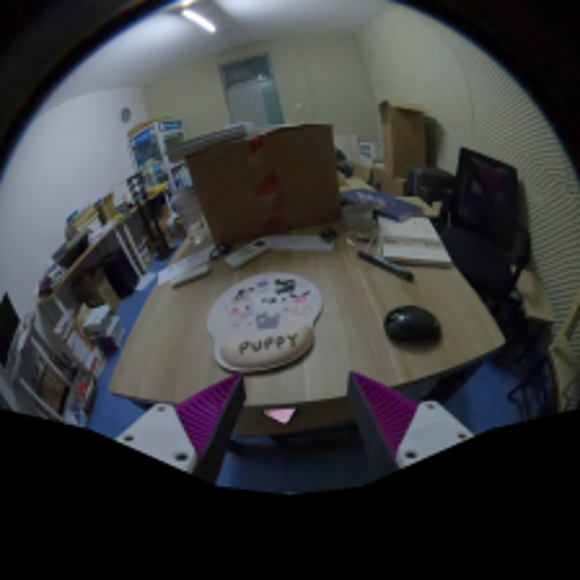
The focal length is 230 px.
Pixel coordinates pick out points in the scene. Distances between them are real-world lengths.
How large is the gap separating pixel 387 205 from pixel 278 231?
0.373m

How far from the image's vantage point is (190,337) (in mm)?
418

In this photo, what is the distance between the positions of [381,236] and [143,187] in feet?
9.162

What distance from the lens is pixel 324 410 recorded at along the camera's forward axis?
58.3cm

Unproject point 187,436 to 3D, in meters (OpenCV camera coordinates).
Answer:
(-0.043, 0.061, 0.072)

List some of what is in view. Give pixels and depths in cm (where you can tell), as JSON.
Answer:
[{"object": "wooden round table", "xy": [182, 350], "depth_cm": 39.3}, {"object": "black office chair", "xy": [485, 203]}, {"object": "black mouse", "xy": [410, 324], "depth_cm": 31.0}, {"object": "large cardboard box", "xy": [265, 182], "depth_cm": 58.2}, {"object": "pen", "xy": [387, 265], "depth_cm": 46.1}]

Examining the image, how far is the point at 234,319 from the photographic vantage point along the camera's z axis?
43.1 centimetres

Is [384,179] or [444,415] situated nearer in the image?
[444,415]

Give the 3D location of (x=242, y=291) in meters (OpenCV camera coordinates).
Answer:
(-0.107, 0.004, 0.496)

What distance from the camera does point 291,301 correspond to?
0.443m

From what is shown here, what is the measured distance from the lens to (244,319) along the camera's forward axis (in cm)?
42.8

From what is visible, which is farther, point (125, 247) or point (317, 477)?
point (125, 247)

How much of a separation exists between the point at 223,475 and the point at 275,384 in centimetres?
84.1

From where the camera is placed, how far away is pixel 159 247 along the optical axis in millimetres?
2472

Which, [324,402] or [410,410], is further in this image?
[324,402]

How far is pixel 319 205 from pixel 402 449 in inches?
26.40

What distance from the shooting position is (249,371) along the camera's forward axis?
0.335 metres

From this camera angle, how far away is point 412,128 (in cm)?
144.6
